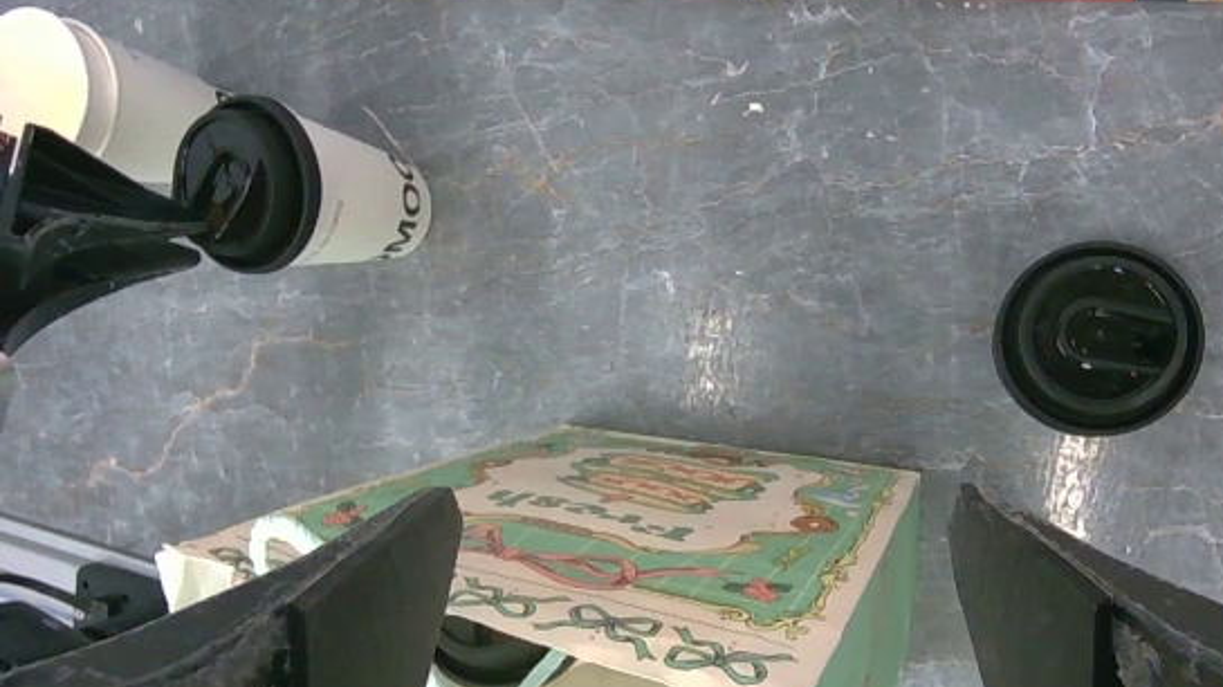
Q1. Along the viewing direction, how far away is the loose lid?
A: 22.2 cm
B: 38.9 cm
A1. B

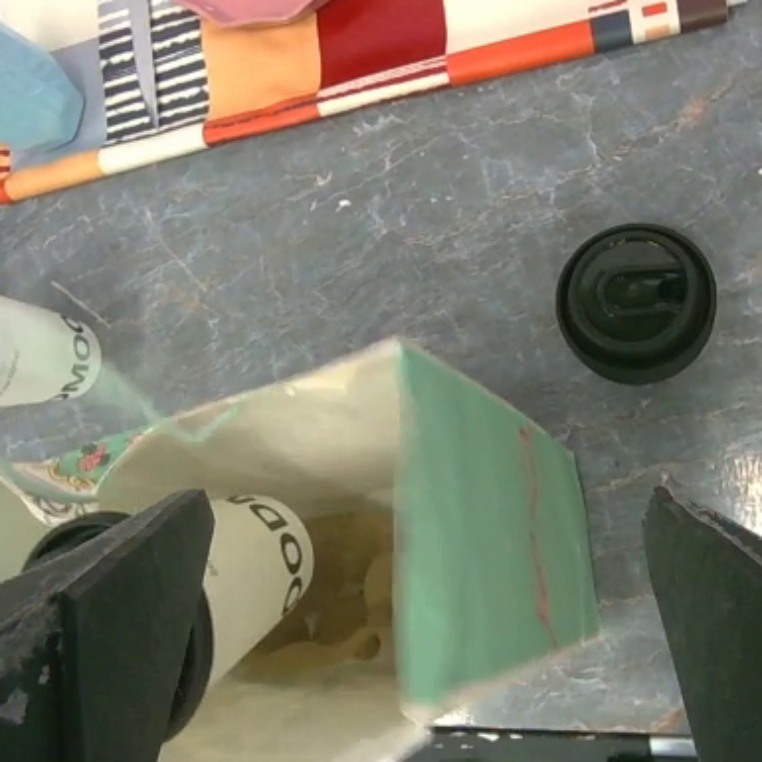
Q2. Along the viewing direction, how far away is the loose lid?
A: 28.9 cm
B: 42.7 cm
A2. B

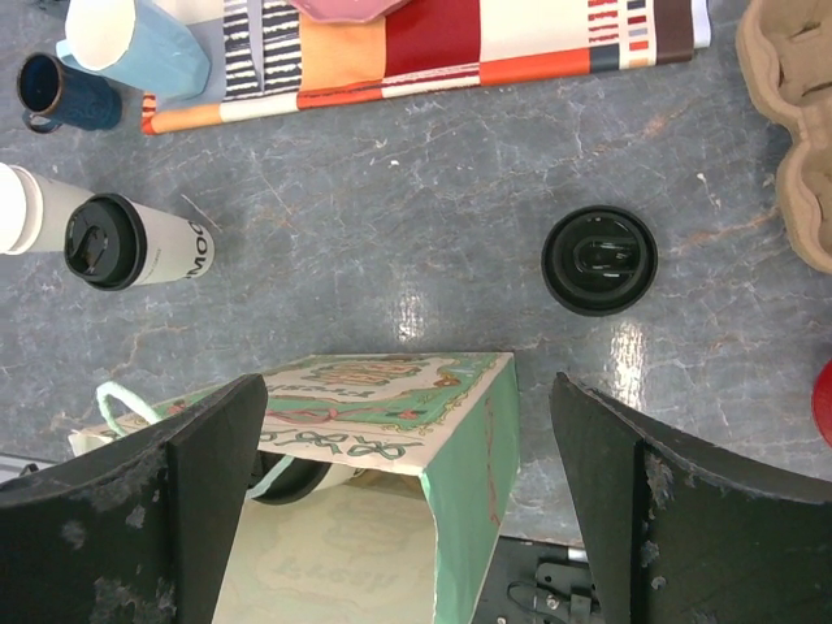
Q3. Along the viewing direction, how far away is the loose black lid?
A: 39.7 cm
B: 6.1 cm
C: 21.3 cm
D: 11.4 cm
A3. A

